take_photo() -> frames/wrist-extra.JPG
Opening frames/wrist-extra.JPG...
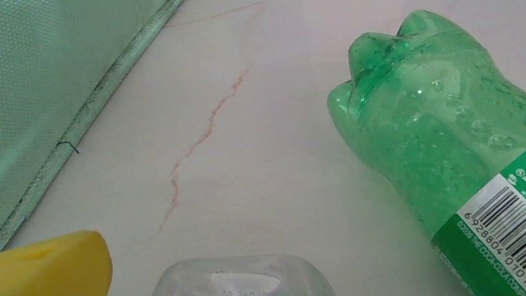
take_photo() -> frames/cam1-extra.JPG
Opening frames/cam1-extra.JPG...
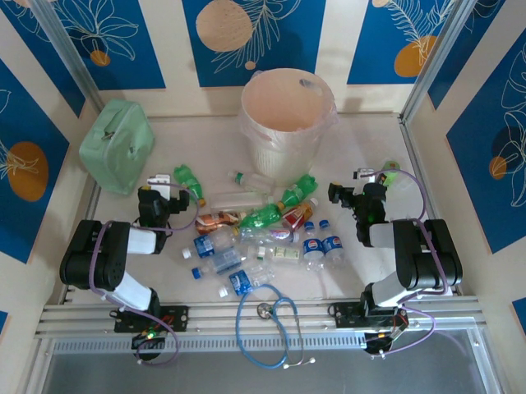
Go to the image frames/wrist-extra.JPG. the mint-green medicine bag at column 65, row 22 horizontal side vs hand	left
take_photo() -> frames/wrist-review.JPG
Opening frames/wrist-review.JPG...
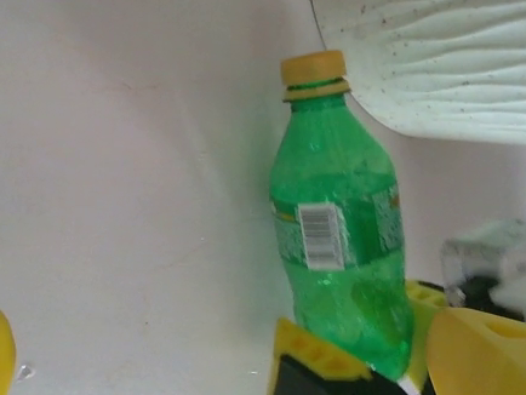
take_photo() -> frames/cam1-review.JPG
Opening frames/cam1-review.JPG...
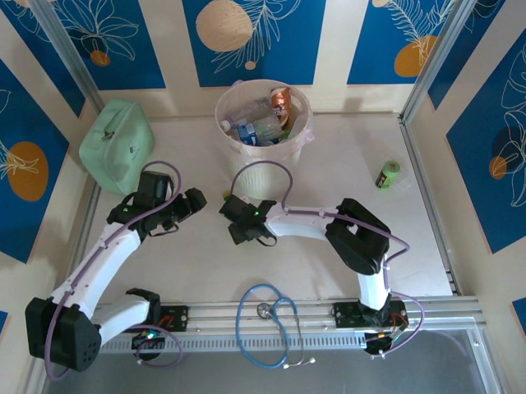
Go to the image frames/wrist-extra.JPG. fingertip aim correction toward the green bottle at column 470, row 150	44 mm right, 6 mm up
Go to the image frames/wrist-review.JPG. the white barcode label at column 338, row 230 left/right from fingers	54 mm right
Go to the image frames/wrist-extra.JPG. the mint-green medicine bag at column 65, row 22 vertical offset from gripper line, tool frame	19 mm up
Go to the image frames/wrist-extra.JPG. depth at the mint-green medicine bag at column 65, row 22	193 mm
